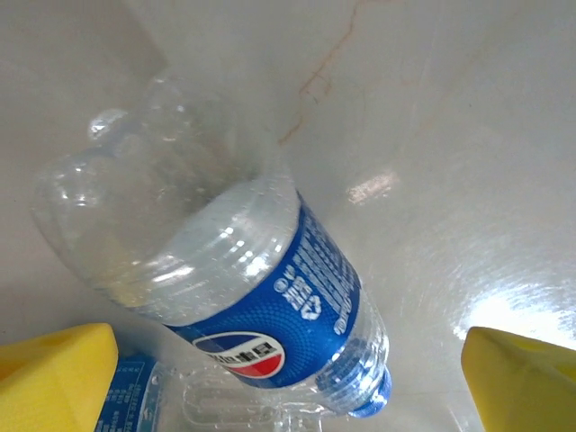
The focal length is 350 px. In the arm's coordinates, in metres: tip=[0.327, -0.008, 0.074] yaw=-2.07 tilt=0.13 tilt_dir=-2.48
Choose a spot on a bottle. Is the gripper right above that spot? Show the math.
Bottle: at (258, 265)
Where the gripper would land: (291, 342)
Offset right in the picture ≈ -0.008 m
Offset up in the picture ≈ 0.023 m
Picture right, in the arm's axes = (cos(yaw), sin(yaw)) = (cos(-2.07), sin(-2.07)) = (-0.479, -0.878)
Picture up, in the arm's axes = (-sin(yaw), cos(yaw)) = (0.878, -0.479)
Move = offset right * picture right + offset up * picture up = -0.008 * (-0.479, -0.878) + 0.023 * (0.878, -0.479) = (0.024, -0.004) m
Goal = tip + move = (0.327, -0.008) + (0.024, -0.004) = (0.351, -0.012) m
Length of the move = sqrt(0.024^2 + (-0.004)^2) = 0.024 m
Lined up (within 0.02 m)? 0.024 >= 0.02, so no
